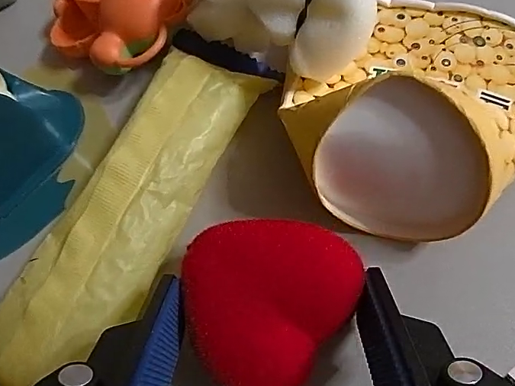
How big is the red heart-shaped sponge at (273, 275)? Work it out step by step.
Physical size ~ 4.4 cm
Edge pixels: (208, 369), (310, 223)
Size in pixels = sqrt((310 - 208)**2 + (369 - 223)**2) = 178 px
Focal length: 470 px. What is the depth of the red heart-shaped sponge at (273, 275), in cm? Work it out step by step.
Distance from the camera = focal length * physical size / size in pixels = 470 * 4.4 / 178 = 11.6 cm
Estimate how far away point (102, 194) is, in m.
0.134
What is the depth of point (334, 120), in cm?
11.4
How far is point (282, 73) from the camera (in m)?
0.169
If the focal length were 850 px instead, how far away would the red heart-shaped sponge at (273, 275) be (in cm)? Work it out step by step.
Distance from the camera = focal length * physical size / size in pixels = 850 * 4.4 / 178 = 21.0 cm
